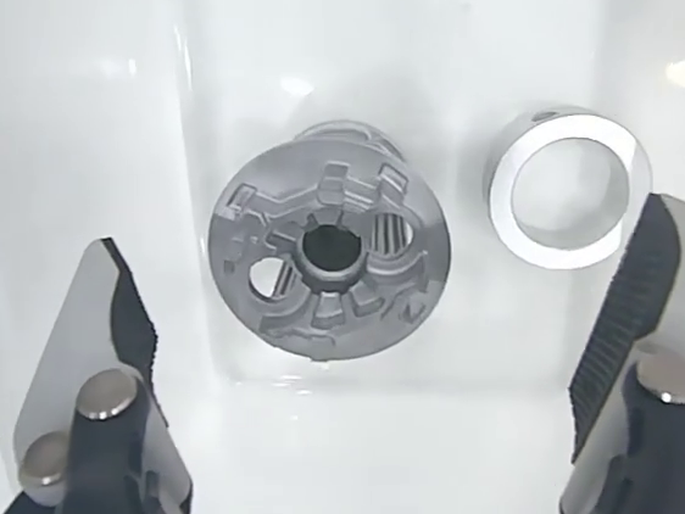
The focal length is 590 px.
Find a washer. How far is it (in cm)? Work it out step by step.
Position in the image: (600, 232)
Opposite edges: (529, 262), (596, 113)
Size in the image = √((596 - 529)² + (262 - 113)²) = 163 px
Actual size ≈ 5.4 cm
Distance from the camera = focal length × actual size / size in the image = 590 × 5.4 / 163 = 19.5 cm
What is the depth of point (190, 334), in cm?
21.3
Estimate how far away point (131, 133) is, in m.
0.19
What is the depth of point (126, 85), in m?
0.18
